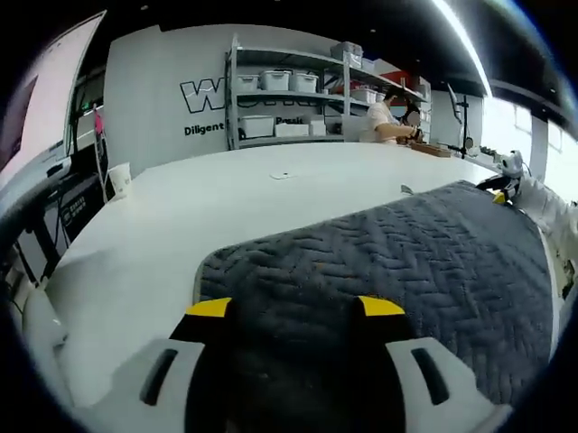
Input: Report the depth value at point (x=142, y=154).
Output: 175.9 cm.
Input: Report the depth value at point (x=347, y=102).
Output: 221.3 cm.
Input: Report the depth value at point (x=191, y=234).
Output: 20.4 cm.
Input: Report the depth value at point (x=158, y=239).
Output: 19.3 cm.
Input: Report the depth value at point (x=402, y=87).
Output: 261.4 cm.
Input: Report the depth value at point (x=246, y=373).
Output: 7.2 cm.
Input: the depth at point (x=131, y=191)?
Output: 38.8 cm.
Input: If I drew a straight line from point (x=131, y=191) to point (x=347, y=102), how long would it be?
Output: 264.4 cm.
